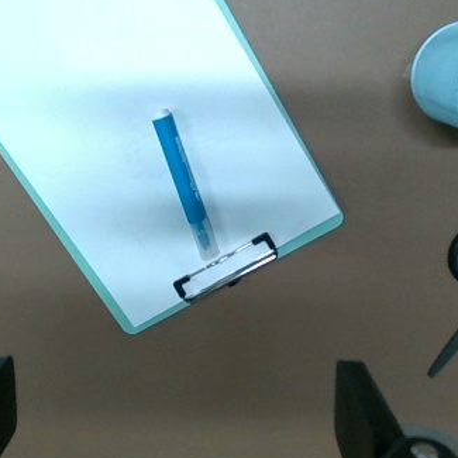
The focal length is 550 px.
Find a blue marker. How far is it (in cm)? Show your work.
Pixel: (183, 183)
Edges: (161, 115), (211, 258)
Apparent span = sqrt((211 - 161)^2 + (258 - 115)^2) = 151 px
Actual span ≈ 13.2 cm
Depth = focal length * actual span / apparent span = 550 * 13.2 / 151 = 48.1 cm
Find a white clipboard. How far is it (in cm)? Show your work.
Pixel: (85, 76)
Edges: (30, 195), (251, 49)
Apparent span = sqrt((251 - 30)^2 + (195 - 49)^2) = 265 px
Actual span ≈ 22.2 cm
Depth = focal length * actual span / apparent span = 550 * 22.2 / 265 = 46.1 cm
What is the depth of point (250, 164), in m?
0.453
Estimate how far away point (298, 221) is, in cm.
46.5
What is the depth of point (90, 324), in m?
0.496
